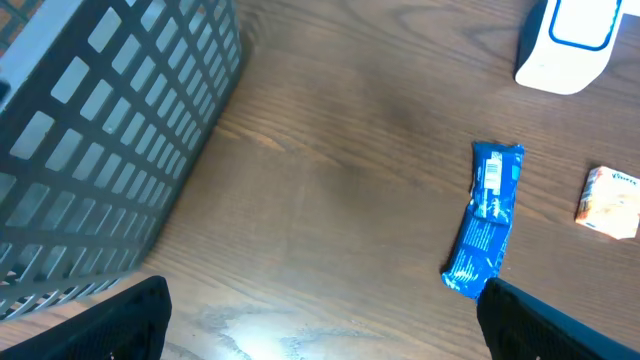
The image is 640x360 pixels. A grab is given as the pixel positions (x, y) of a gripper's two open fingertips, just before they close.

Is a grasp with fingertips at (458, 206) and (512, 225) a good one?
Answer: Yes

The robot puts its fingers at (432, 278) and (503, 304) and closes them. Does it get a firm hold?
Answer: No

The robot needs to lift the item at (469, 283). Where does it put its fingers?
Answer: [[451, 200], [520, 230]]

